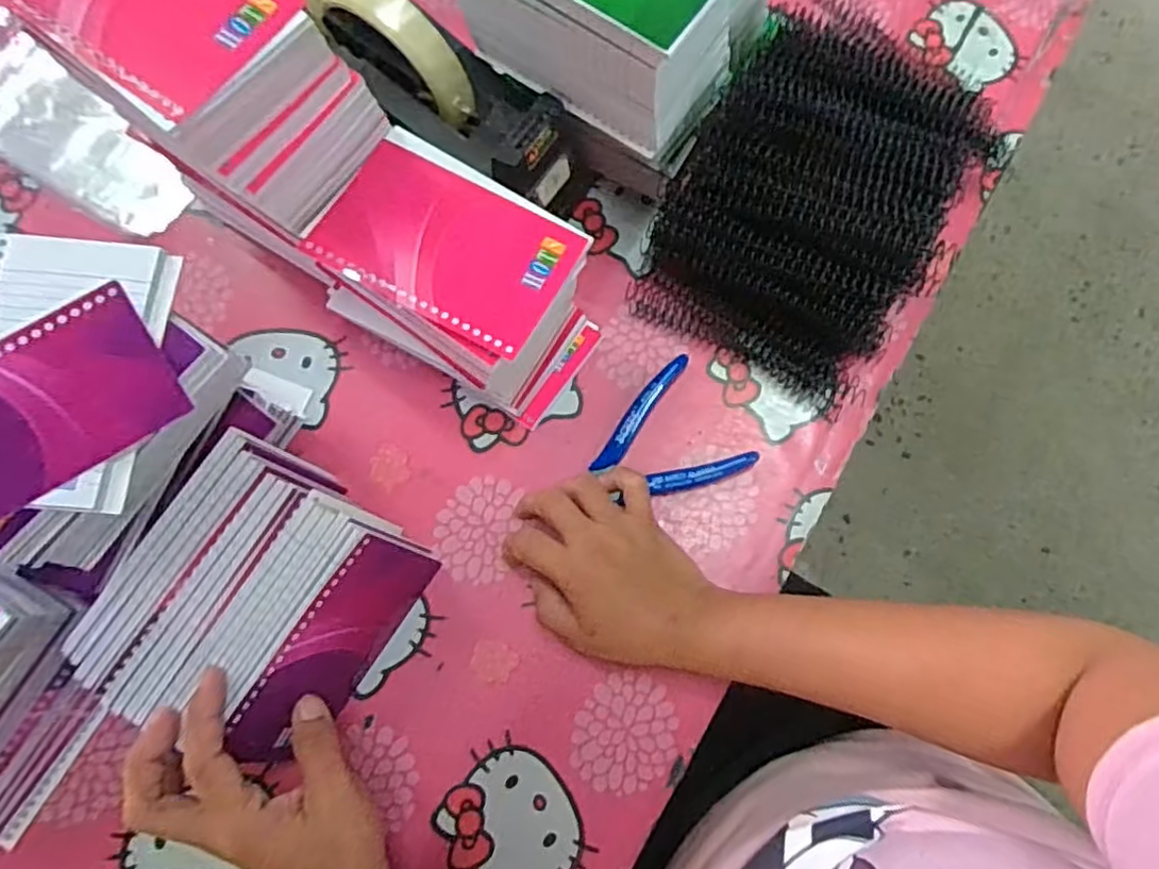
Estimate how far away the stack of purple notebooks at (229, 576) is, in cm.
38.2
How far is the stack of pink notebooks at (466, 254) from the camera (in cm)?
41.8
